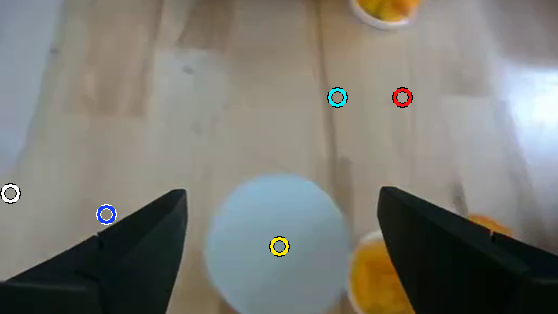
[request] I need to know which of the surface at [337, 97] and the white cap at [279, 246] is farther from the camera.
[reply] the surface at [337, 97]
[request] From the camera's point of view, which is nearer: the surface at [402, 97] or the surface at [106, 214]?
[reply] the surface at [106, 214]
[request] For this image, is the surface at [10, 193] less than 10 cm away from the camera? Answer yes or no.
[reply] no
